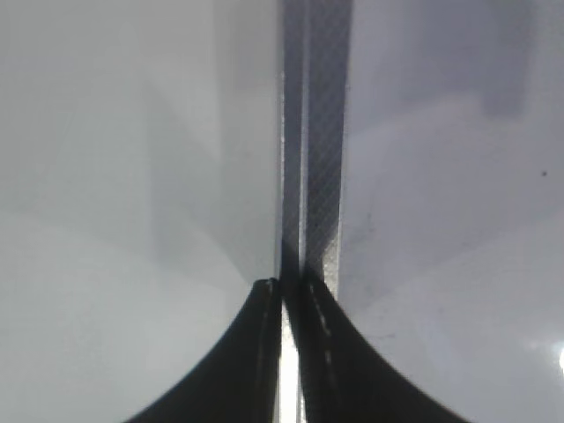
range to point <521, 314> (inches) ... 5.5
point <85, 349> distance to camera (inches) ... 5.5
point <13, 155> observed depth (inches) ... 4.8
